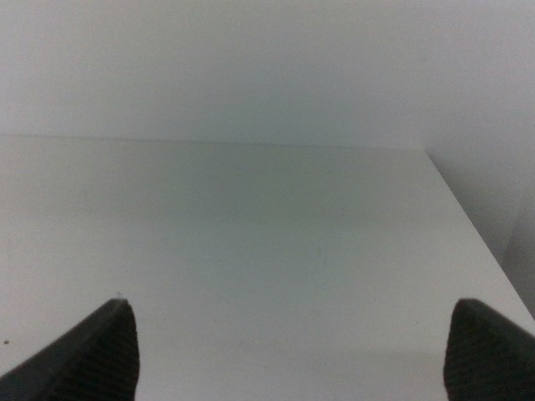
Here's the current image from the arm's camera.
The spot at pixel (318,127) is 2.9 cm above the table.
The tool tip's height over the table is 16.3 cm.
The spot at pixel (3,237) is 0.0 cm above the table.
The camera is 24.8 cm above the table.
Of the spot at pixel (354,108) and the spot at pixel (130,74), the spot at pixel (354,108) is lower.
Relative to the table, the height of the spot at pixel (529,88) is 9.0 cm.
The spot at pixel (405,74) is 10.0 cm above the table.
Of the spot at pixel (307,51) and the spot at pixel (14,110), the spot at pixel (14,110) is lower.
